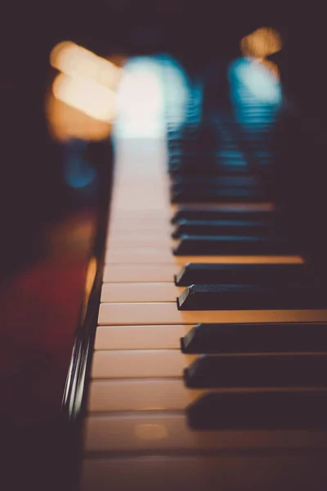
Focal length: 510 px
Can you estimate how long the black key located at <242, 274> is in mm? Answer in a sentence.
The estimate for the length of the black key located at <242, 274> is 93 mm.
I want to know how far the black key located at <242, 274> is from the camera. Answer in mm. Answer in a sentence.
The scene depth at the black key located at <242, 274> is 352 mm.
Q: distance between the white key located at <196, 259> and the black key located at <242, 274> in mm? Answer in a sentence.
The Euclidean distance from the white key located at <196, 259> to the black key located at <242, 274> measures 44 mm.
